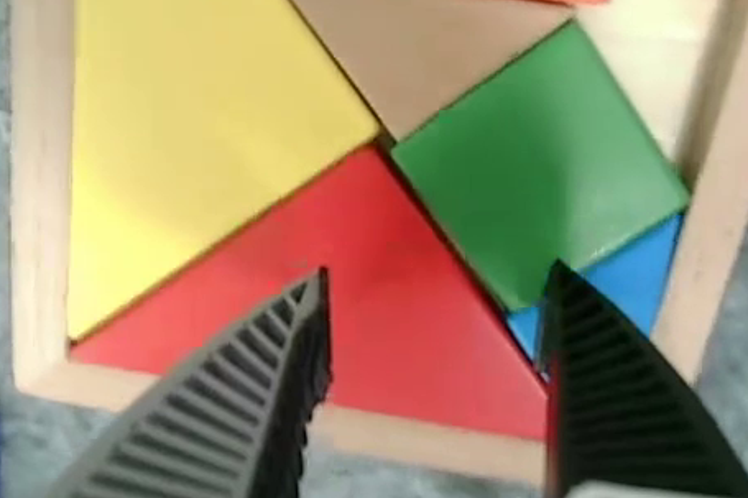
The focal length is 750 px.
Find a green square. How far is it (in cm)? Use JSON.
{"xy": [541, 168], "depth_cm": 10.9}
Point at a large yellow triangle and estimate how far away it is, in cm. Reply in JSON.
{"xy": [212, 102], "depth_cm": 10.8}
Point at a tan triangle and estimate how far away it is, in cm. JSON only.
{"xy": [415, 45], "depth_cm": 10.5}
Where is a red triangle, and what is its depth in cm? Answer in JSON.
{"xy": [424, 352], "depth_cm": 12.0}
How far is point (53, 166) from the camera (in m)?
0.114
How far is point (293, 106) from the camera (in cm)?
10.8
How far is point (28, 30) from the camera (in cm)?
10.7
